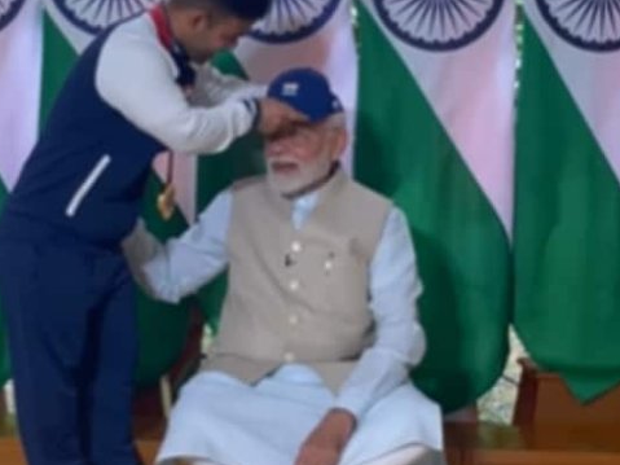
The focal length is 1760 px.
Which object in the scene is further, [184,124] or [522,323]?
[522,323]

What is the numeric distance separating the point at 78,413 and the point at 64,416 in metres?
0.09

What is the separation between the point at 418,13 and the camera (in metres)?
3.36

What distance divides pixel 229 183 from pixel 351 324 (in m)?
0.42

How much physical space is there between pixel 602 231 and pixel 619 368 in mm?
273

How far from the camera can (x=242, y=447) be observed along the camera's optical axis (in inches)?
121

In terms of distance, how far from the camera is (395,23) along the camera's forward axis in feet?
11.1

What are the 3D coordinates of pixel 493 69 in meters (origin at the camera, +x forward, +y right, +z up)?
(3.39, 0.35, 0.31)

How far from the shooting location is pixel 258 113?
3077mm

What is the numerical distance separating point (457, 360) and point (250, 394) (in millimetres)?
499

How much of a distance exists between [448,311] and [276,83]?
61 cm

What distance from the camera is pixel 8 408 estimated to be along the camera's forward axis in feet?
11.7

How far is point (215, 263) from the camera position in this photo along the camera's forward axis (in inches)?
130

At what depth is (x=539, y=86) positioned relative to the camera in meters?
3.39

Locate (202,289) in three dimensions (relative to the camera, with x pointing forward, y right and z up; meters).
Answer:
(3.45, -0.21, -0.11)

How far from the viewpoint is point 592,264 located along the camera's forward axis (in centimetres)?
345

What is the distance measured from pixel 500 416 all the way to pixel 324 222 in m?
0.83

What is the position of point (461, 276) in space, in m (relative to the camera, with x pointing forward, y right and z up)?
(3.44, 0.29, -0.09)

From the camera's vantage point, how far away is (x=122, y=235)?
3152 mm
